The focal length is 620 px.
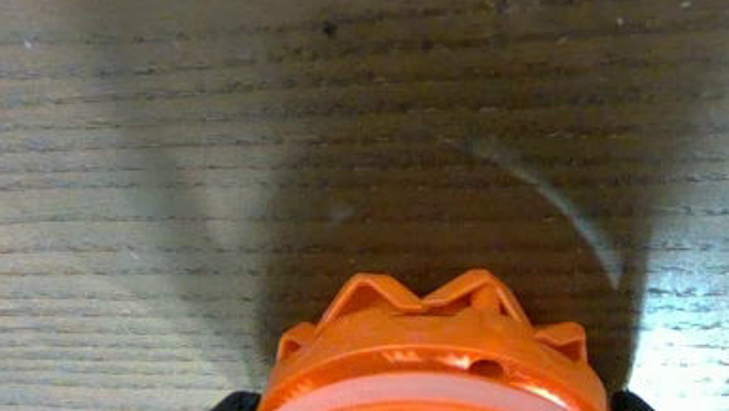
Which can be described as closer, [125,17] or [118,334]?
[125,17]

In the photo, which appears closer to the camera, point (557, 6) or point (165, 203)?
point (557, 6)

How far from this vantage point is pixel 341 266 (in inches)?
3.35

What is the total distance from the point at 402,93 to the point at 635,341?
0.05m

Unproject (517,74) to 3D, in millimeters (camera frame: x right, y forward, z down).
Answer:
(17, 66, -14)

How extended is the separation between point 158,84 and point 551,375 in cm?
5.8

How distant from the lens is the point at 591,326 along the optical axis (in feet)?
0.28

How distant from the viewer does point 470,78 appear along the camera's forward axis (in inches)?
2.65

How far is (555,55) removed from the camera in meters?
0.06

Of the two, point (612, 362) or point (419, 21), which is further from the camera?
point (612, 362)

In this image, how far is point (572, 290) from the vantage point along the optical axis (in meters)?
0.08

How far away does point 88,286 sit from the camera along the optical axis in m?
0.09

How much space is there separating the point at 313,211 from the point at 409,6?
0.03 metres

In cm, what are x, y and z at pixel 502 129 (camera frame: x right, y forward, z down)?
(1.6, 7.0, -0.9)

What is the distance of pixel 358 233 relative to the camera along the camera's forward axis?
82mm

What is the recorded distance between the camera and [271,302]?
91mm

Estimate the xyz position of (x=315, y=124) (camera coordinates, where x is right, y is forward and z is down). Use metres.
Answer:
(-0.006, 0.073, -0.010)

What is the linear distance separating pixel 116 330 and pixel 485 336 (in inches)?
2.32

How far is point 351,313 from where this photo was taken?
3.32 inches

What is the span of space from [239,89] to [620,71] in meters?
0.04
